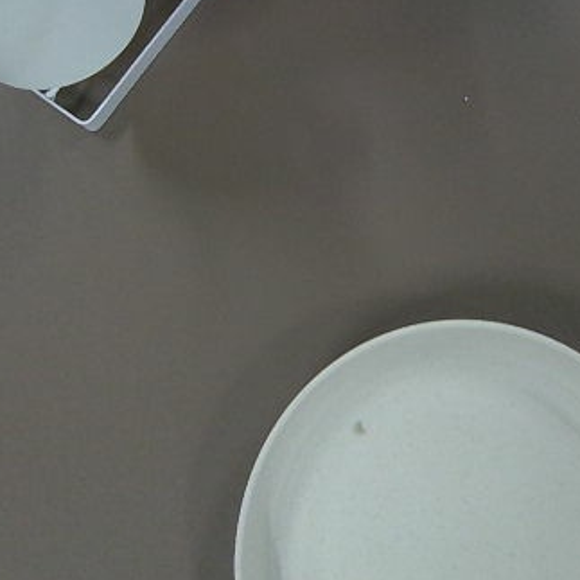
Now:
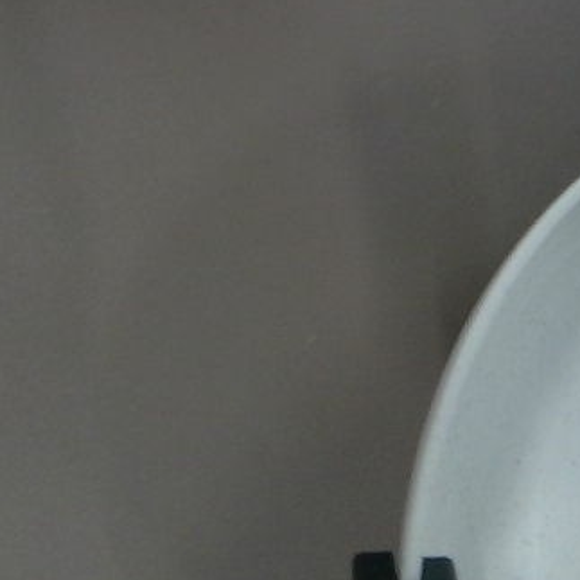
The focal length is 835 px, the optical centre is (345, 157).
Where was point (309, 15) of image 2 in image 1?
[376, 221]
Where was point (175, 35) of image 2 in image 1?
[303, 233]
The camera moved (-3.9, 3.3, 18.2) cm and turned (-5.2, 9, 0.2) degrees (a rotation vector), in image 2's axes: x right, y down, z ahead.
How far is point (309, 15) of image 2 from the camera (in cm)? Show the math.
Same point in image 1: (376, 221)
Lens distortion: small
Without the rotation = (376, 221) rotated by (5.2, -9, -0.2) degrees = (244, 145)
Shift in y = 145 - 15 = 130 px
Pixels from centre = 145 - 157 = -12 px
Depth = (focal length * move down - pixels from centre * move ahead) / shift = (835 * 3.3 - (-12) * 18.2) / 130 = (2755.5 - (-218.4)) / 130 = 2973.9 / 130 = 22.9 cm
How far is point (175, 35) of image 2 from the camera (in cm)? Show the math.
Same point in image 1: (303, 233)
Lens distortion: small
Without the rotation = (303, 233) rotated by (5.2, -9, -0.2) degrees = (170, 158)
Shift in y = 158 - 35 = 123 px
Pixels from centre = 158 - 157 = 1 px
Depth = (focal length * move down - pixels from centre * move ahead) / shift = (835 * 3.3 - 1 * 18.2) / 123 = (2755.5 - 18.2) / 123 = 2737.3 / 123 = 22.3 cm
